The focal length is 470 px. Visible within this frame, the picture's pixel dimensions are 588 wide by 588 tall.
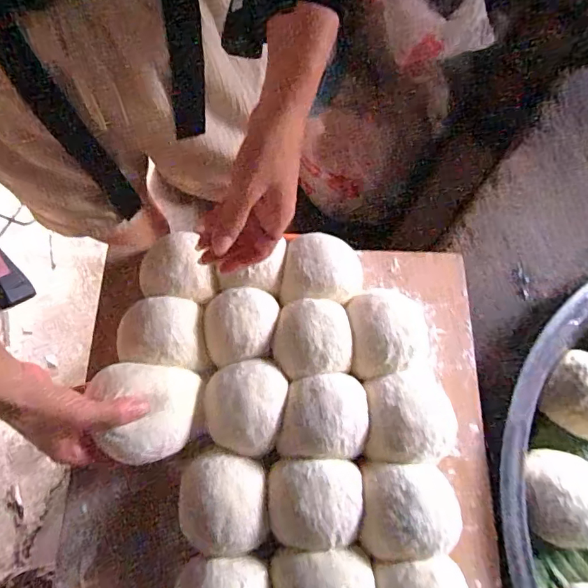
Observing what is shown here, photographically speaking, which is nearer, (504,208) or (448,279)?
(448,279)

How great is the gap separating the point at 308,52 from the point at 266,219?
5.10 inches

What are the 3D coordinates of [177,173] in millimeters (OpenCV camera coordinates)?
(-149, -152, 582)

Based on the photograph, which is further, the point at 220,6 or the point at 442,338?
the point at 442,338

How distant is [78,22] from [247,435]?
1.240 feet

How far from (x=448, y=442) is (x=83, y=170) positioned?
470mm

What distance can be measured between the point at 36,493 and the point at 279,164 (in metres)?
1.09

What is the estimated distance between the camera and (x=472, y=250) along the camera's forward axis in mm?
590

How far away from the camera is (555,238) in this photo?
0.61 m

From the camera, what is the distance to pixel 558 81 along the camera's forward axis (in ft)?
2.16

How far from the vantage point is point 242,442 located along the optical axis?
16.86 inches

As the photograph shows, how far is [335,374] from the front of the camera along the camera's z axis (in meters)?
0.46

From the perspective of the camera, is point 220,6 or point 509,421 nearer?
point 220,6

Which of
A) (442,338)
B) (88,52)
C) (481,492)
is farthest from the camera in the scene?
(442,338)

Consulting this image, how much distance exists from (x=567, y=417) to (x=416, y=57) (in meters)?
0.53

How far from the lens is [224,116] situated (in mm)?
504

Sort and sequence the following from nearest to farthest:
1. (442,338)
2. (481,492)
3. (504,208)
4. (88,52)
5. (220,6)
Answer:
1. (88,52)
2. (220,6)
3. (481,492)
4. (442,338)
5. (504,208)

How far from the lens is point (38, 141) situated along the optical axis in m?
0.45

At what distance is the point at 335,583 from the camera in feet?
1.29

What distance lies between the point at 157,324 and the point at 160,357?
3.2 centimetres

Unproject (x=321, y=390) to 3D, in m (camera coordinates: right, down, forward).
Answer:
(0.024, 0.089, 0.441)

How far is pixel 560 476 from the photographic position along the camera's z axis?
1.691 ft

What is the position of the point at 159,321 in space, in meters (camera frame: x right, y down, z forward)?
(-0.134, 0.026, 0.455)
